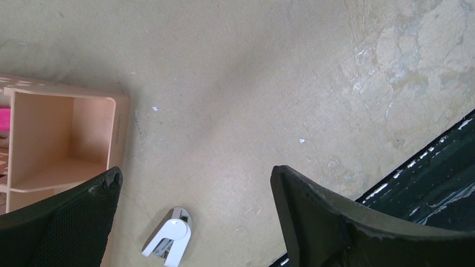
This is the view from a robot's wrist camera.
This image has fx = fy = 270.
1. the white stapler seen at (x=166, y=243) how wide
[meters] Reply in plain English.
The white stapler seen at (x=166, y=243) measures 0.038 meters across.
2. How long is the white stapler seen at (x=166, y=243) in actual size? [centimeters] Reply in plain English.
From one end to the other, the white stapler seen at (x=166, y=243) is roughly 5.9 centimeters.
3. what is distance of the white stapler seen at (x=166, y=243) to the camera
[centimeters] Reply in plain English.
The depth of the white stapler seen at (x=166, y=243) is 29.5 centimeters.
